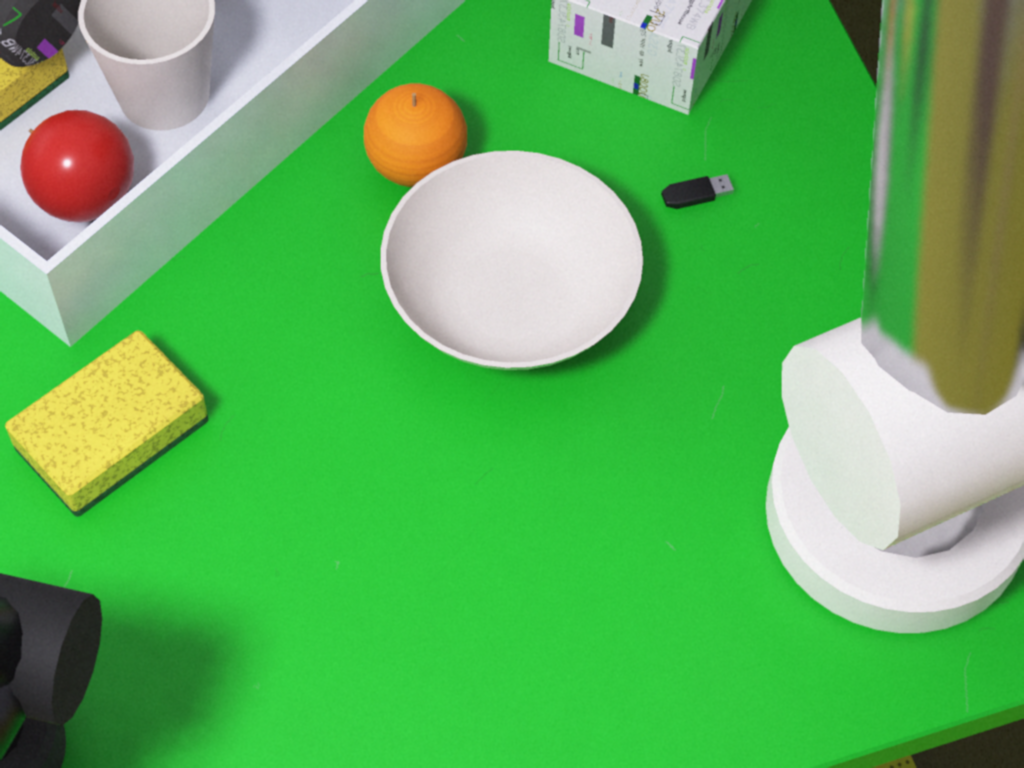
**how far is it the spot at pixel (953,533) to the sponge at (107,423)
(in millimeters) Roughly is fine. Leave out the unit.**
456

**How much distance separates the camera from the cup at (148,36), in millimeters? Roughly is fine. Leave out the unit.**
1229

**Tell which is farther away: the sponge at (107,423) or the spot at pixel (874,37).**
spot at pixel (874,37)

